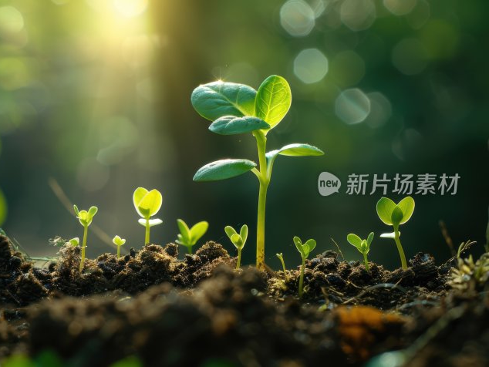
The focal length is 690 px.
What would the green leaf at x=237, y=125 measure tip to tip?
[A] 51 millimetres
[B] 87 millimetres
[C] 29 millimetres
C
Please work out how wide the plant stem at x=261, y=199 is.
3 millimetres
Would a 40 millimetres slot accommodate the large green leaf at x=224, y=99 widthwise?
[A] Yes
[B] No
A
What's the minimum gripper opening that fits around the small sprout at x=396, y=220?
16 millimetres
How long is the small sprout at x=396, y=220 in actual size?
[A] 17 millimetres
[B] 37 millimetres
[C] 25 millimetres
B
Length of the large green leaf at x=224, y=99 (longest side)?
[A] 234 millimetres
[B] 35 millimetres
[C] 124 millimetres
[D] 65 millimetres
B
